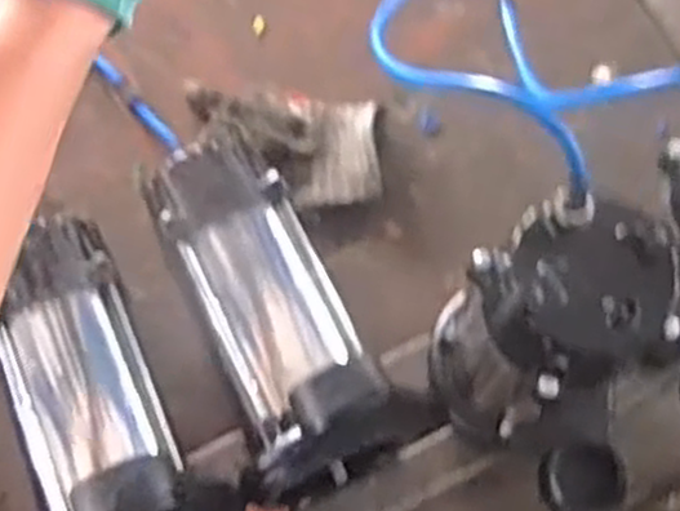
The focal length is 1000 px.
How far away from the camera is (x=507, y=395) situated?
64.0 centimetres

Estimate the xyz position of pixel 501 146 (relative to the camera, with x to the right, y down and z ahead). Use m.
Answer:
(0.124, -0.084, 0.760)

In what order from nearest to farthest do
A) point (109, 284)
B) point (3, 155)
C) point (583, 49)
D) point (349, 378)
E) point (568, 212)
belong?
point (3, 155) < point (568, 212) < point (349, 378) < point (109, 284) < point (583, 49)

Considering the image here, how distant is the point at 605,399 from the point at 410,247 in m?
0.18

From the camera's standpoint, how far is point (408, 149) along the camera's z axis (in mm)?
770

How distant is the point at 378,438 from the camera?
607mm

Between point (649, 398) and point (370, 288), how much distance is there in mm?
211

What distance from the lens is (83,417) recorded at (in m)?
0.64

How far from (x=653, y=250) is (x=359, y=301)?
0.901 ft

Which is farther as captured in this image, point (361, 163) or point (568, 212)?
point (361, 163)

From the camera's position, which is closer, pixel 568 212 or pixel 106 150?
pixel 568 212

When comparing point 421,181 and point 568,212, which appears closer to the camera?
point 568,212

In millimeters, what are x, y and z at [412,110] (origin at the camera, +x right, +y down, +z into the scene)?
(57, -115, 785)

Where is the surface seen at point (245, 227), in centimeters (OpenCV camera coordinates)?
(-6.2, -1.8, 66.0)

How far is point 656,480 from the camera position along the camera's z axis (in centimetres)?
67.2

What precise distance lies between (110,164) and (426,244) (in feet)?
0.82

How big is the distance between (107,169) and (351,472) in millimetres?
304

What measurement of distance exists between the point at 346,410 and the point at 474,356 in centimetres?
14.0

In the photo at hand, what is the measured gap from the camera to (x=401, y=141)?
77.2cm

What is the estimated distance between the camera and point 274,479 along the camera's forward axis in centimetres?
59.5

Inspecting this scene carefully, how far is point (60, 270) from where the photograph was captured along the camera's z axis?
2.135 ft

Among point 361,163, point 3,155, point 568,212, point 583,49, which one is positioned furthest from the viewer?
point 583,49

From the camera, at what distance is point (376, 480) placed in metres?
0.68
